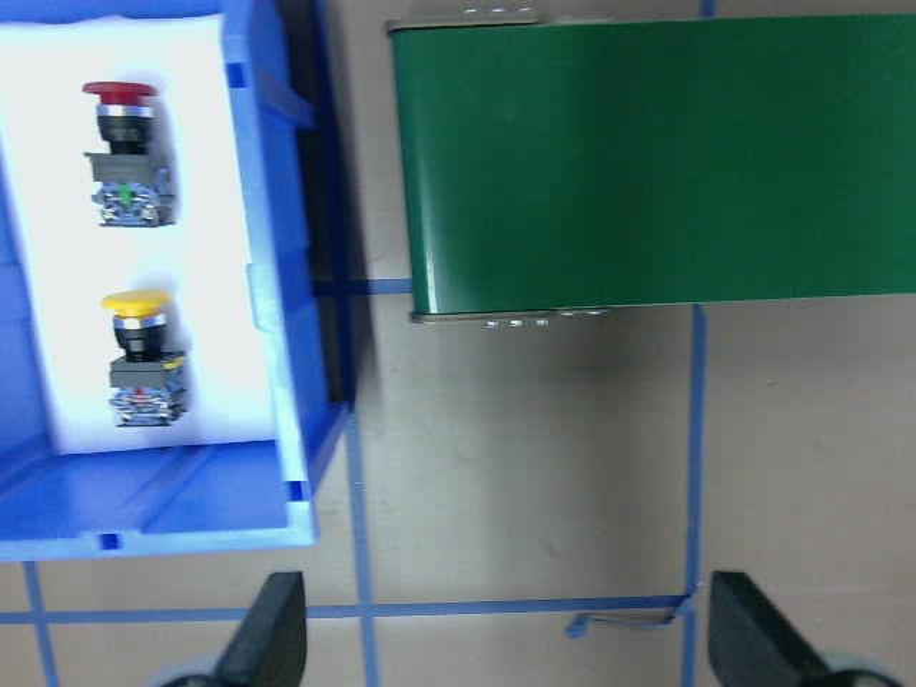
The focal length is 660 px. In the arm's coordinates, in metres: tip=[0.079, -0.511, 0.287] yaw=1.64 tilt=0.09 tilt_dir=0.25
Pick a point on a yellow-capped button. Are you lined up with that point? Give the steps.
Yellow-capped button: pixel (129, 304)
Where the gripper would land: (473, 348)
Gap right in the picture ≈ -0.208 m
Gap up in the picture ≈ 0.035 m
Picture right, in the arm's axes = (cos(yaw), sin(yaw)) = (cos(1.64), sin(1.64)) = (-0.069, 0.998)
Picture up, in the arm's axes = (-sin(yaw), cos(yaw)) = (-0.998, -0.069)
Move = gap right × picture right + gap up × picture up = -0.208 × (-0.069, 0.998) + 0.035 × (-0.998, -0.069) = (-0.021, -0.210) m
Target = tip + move = (0.079, -0.511) + (-0.021, -0.210) = (0.058, -0.721) m
Distance to move = √((-0.021)² + (-0.210)²) = 0.211 m
Lined up (within 0.02 m)? 0.211 ≥ 0.02, so no
